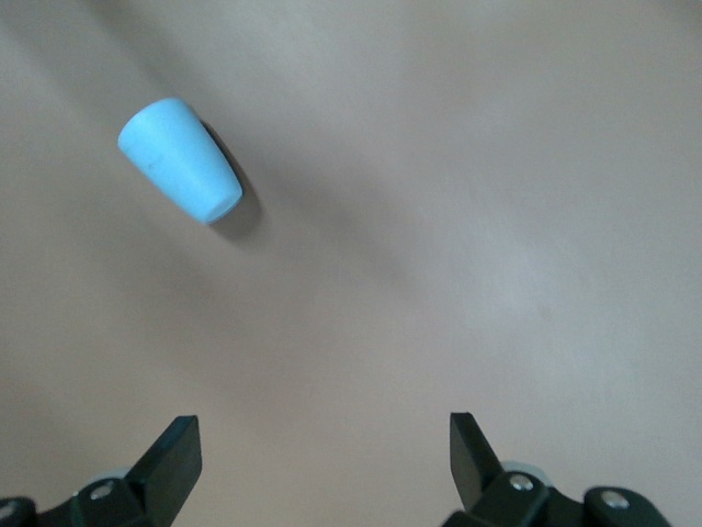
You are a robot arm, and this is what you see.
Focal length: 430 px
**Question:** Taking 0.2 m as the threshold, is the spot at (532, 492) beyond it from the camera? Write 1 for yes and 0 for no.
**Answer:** 0

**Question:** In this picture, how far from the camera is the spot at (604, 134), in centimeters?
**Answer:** The camera is 39.2 cm from the spot at (604, 134).

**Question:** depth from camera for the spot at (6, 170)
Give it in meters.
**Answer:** 0.479 m.

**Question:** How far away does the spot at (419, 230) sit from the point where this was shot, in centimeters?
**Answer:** 42.6 cm, roughly.

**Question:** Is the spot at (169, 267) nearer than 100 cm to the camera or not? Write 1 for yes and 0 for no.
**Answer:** 1

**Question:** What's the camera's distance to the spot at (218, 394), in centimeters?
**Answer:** 47.8 cm or so.

